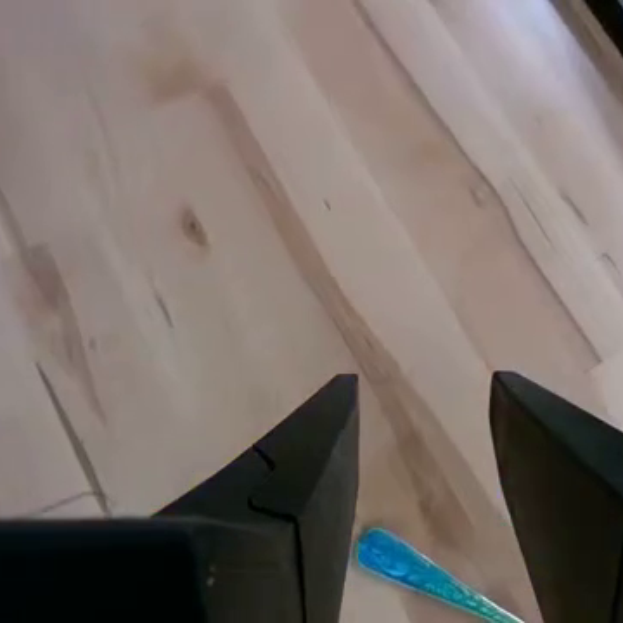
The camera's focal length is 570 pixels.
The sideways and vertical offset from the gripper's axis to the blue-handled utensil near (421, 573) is 0.7 centimetres right and 14.5 centimetres down.
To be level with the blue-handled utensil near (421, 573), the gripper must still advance 10.1 centimetres.
